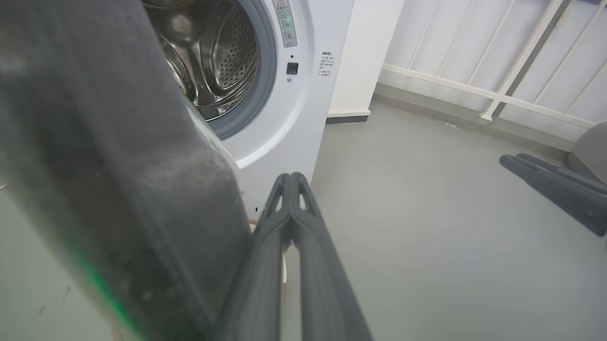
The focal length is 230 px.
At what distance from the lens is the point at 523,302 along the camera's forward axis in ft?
2.092

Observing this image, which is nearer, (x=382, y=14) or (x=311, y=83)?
(x=311, y=83)

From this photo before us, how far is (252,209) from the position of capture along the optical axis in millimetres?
639

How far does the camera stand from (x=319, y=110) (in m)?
0.528

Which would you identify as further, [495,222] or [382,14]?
[382,14]

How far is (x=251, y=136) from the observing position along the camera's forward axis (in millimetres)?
526

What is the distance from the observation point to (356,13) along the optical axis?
991 millimetres

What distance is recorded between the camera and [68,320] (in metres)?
0.462

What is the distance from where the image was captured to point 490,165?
48.10 inches

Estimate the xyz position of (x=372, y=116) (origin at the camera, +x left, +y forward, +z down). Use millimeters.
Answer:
(-452, 1501, -304)

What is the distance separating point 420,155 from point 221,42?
3.458ft

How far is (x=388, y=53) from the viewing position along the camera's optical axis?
5.643ft

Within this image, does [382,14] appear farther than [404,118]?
No

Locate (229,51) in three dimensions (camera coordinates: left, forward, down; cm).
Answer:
(23.8, 75.9, -36.6)

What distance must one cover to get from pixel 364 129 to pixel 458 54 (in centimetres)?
90.5

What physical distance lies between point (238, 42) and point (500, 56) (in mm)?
1661

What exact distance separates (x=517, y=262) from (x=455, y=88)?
4.326 ft
